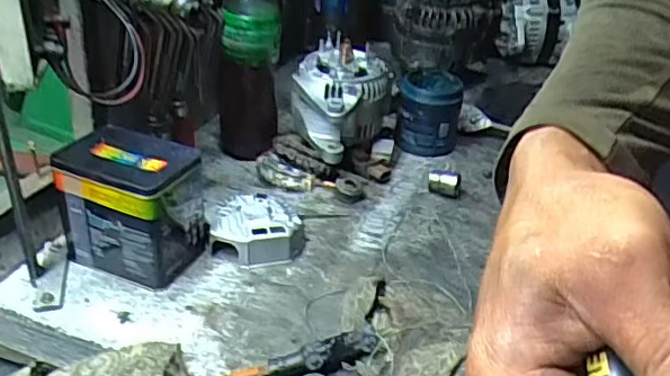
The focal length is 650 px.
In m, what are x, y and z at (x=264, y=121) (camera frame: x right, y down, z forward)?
(-0.097, -0.092, 0.902)

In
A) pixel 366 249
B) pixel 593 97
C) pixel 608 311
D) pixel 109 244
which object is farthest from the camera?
pixel 366 249

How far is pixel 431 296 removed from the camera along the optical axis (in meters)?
0.700

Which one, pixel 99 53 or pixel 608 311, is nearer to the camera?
pixel 608 311

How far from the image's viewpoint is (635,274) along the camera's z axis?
17.7 cm

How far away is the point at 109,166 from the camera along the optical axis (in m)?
0.645

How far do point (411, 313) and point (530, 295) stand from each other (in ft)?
1.595

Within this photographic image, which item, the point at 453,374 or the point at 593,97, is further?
the point at 453,374

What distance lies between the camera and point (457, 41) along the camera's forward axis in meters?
1.151

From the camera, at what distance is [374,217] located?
0.833 meters

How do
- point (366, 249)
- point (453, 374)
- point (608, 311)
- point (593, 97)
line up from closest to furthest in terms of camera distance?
point (608, 311) < point (593, 97) < point (453, 374) < point (366, 249)

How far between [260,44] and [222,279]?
0.300 m

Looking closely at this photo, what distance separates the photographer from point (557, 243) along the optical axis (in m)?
0.197

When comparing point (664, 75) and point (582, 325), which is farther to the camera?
point (664, 75)

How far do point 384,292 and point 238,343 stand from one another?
16.3 centimetres

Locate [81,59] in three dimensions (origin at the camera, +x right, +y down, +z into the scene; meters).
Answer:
(-0.275, -0.140, 0.719)

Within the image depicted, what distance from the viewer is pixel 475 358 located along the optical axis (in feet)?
0.646

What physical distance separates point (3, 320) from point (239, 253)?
0.788ft

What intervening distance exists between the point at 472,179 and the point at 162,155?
0.449m

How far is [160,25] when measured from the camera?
697 mm

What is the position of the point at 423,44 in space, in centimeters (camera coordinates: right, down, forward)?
(15.6, -25.1, 114.4)

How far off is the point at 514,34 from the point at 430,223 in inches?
25.03

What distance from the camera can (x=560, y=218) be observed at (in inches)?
8.01
